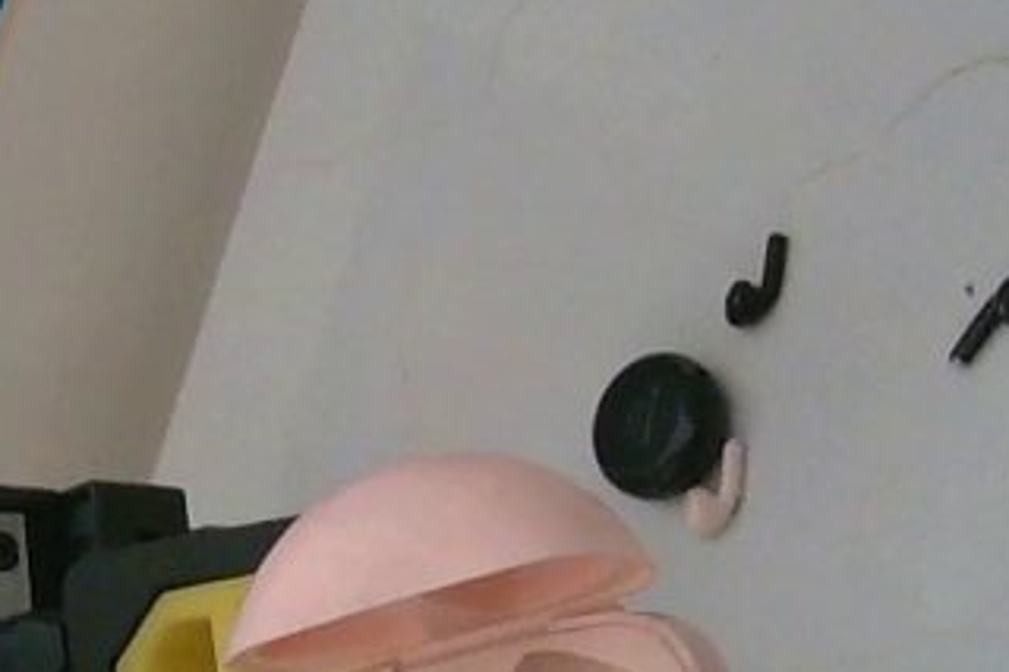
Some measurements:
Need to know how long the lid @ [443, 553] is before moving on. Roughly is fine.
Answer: 0.04 m
